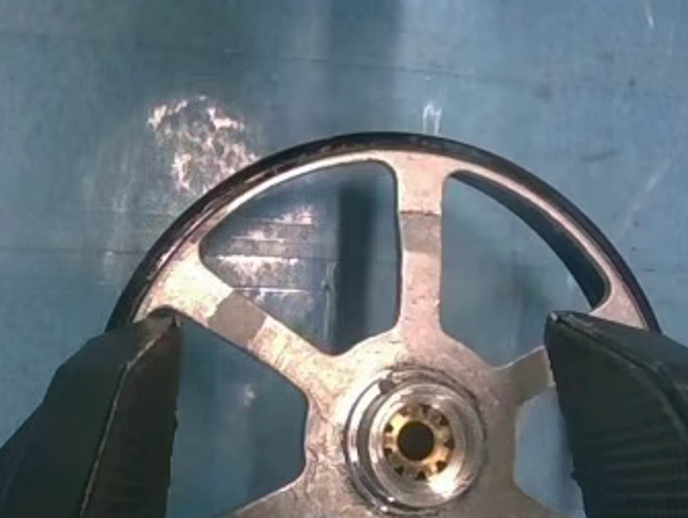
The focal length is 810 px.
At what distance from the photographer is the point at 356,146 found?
116mm

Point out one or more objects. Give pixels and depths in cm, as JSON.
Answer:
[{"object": "shiny hub", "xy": [417, 442], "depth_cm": 10.5}]

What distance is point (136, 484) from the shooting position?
78 millimetres

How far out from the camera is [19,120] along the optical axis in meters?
0.13

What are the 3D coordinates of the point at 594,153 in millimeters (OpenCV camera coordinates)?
(46, -20, 155)

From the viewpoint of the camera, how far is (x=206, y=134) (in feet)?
0.44

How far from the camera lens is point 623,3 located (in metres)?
0.16

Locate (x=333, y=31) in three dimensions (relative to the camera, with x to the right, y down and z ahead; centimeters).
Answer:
(-0.2, -4.0, 14.3)

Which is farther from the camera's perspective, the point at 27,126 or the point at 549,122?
the point at 549,122

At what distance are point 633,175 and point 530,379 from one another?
64mm

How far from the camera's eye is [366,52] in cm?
14.4

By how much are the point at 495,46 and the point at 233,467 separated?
0.291 feet

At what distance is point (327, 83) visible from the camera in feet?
0.47

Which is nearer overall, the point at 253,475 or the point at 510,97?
the point at 253,475

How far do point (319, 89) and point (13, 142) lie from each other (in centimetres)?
5.2

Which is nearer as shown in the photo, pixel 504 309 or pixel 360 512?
pixel 360 512

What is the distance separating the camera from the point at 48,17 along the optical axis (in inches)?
5.08

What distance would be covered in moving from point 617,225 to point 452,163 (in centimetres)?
5.3
